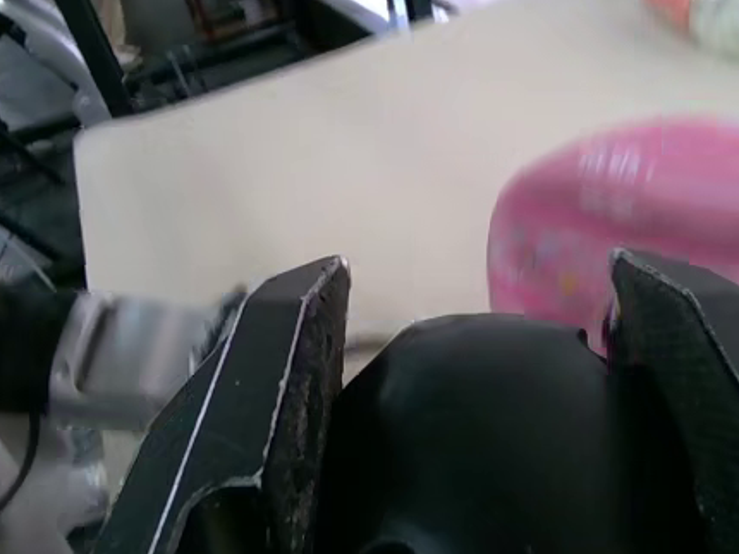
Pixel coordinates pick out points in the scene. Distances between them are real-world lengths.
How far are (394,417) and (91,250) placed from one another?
0.56 meters

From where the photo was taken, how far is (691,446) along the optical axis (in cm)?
7.0

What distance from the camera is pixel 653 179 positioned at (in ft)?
0.93

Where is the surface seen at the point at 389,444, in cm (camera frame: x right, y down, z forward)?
(0.2, 1.8, 7.4)

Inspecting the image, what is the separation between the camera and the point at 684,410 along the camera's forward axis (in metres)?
0.07

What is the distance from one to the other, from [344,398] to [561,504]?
31mm

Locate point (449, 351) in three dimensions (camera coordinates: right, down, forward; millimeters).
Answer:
(10, 9, 82)

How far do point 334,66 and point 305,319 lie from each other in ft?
2.45

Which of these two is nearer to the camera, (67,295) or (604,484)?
(604,484)

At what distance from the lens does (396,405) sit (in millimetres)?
78

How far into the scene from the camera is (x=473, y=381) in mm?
76

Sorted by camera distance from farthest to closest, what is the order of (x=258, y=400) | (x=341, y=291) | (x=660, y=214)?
(x=660, y=214) > (x=341, y=291) > (x=258, y=400)

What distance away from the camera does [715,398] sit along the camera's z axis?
2.55 inches

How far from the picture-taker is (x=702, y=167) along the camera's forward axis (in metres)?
0.27

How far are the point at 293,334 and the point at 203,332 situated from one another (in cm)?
25.8

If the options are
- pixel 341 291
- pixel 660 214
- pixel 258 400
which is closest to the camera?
pixel 258 400

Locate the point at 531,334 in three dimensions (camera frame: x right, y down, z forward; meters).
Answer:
(0.020, 0.007, 0.084)

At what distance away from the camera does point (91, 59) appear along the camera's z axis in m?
1.34

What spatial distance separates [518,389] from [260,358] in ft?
0.09

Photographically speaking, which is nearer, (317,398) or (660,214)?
(317,398)

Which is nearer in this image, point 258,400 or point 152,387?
point 258,400

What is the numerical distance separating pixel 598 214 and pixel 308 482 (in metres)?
0.27

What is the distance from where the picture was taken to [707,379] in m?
0.07
